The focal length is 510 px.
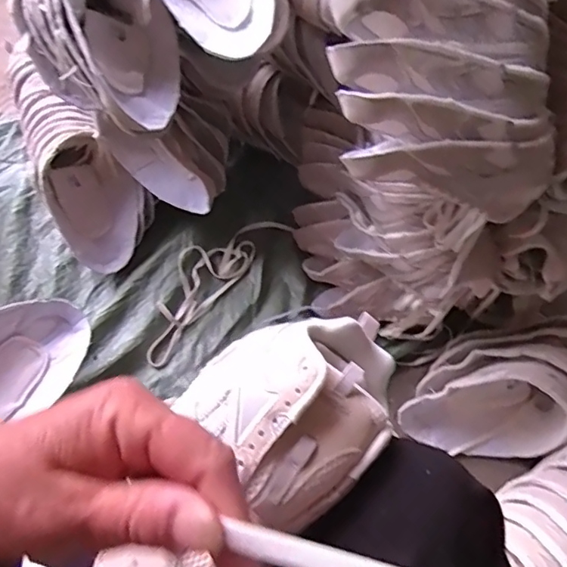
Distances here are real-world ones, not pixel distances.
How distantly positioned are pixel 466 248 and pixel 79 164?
0.634 m

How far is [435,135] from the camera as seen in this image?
54.5 cm

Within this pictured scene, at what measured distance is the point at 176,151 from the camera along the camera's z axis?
82.6 cm

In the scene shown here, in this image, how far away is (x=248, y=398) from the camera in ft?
1.113

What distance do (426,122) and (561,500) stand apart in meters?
0.483

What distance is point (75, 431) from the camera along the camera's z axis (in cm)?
17.4

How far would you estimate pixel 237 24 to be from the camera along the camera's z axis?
65.2cm

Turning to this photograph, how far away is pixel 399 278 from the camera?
0.702 meters

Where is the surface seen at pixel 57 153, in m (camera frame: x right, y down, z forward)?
(-0.363, -0.207, 0.811)

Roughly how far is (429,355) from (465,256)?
0.244 meters

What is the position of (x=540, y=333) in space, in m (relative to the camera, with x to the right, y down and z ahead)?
(0.372, 0.073, 0.748)

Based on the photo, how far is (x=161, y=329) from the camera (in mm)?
817

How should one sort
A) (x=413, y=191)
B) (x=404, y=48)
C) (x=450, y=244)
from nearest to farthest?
(x=404, y=48), (x=450, y=244), (x=413, y=191)

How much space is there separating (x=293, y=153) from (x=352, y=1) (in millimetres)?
460

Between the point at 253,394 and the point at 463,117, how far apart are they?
1.184 ft

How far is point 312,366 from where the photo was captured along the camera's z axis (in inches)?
13.34

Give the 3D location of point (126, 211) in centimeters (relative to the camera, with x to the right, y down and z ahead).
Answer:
(-27.3, -12.4, 87.8)

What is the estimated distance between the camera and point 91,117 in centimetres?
82.8

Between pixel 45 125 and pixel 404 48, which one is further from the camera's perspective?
pixel 45 125

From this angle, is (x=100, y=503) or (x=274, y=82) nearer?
(x=100, y=503)

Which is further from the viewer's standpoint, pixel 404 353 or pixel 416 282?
pixel 404 353

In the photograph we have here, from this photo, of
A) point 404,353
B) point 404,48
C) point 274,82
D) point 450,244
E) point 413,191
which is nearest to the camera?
point 404,48

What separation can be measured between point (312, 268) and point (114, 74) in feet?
1.370
